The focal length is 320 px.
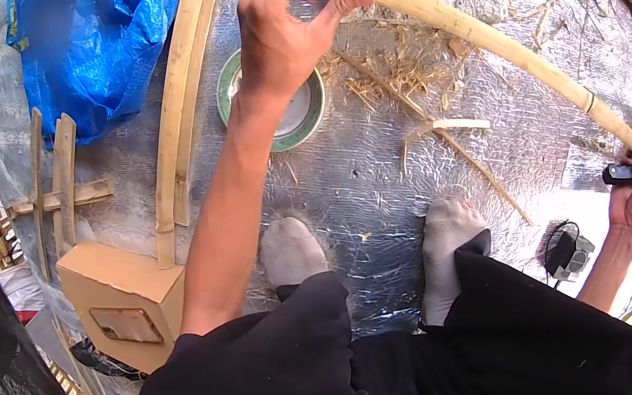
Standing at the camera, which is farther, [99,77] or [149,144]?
[149,144]

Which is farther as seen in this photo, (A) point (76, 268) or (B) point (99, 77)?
(A) point (76, 268)

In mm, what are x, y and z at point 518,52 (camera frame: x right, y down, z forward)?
(198, -137, 242)

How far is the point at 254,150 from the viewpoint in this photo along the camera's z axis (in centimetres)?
28.1

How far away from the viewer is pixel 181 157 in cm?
42.1

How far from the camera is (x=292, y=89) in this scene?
0.860 ft

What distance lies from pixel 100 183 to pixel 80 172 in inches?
3.30

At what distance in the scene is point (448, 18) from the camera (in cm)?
23.8

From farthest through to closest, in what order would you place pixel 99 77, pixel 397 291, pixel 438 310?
pixel 397 291 > pixel 438 310 > pixel 99 77

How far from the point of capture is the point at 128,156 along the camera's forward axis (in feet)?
1.447

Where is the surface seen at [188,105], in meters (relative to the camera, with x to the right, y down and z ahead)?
(-0.169, -0.120, 0.389)

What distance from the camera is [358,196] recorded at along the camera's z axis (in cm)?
42.0

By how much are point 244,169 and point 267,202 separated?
0.531 feet

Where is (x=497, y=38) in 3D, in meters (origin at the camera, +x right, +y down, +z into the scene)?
(0.171, -0.147, 0.239)

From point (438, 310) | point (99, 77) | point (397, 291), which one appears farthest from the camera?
point (397, 291)

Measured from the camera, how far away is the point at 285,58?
239mm

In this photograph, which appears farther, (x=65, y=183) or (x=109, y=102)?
(x=65, y=183)

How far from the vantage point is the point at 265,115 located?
267mm

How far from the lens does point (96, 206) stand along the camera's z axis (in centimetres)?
49.0

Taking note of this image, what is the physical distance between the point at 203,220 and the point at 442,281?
317 millimetres

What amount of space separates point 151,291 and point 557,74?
0.610 meters

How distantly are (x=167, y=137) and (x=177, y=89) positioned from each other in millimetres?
67

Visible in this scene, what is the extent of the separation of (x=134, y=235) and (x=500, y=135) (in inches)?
23.48
